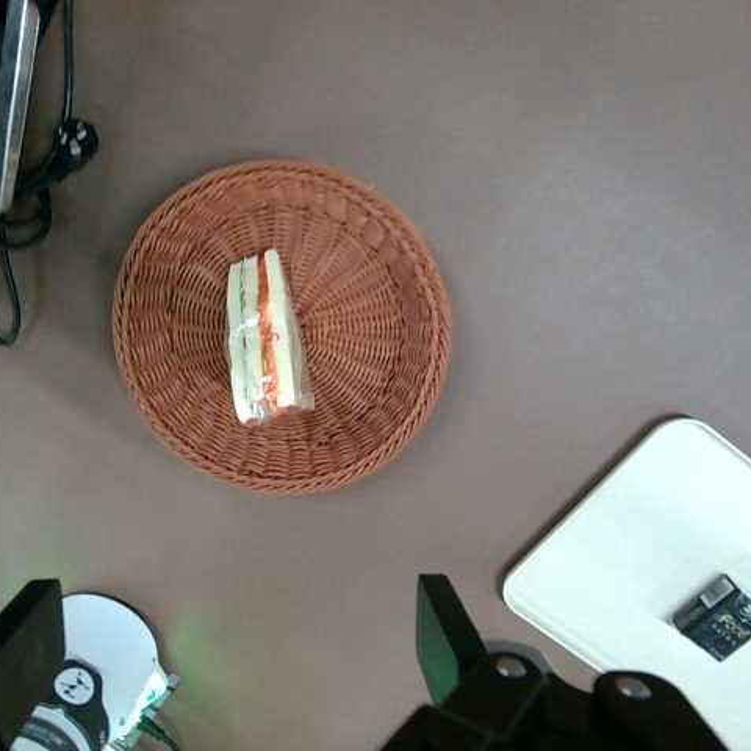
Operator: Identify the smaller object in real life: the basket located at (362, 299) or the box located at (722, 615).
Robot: the box
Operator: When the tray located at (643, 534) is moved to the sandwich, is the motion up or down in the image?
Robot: up
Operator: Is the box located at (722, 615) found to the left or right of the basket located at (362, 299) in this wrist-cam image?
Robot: right
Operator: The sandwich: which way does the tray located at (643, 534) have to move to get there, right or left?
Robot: left
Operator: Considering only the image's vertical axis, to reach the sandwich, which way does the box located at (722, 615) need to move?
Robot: up
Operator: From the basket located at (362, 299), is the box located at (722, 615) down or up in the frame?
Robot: down
